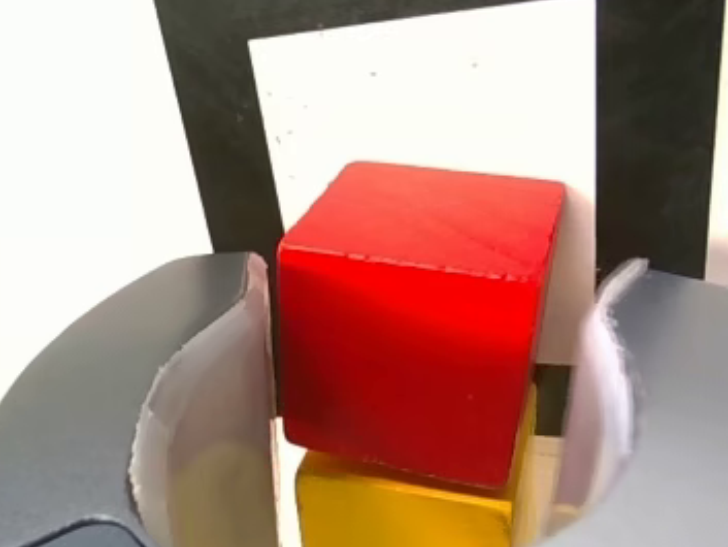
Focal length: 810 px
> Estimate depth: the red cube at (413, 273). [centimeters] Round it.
The camera is 12 centimeters from the red cube at (413, 273).
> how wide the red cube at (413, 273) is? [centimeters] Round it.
4 centimeters, roughly.
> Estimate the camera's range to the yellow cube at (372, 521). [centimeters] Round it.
14 centimeters from the camera.
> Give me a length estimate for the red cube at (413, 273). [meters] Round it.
close to 0.05 meters
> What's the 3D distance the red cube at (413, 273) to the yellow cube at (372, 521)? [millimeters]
Close to 47 millimeters.
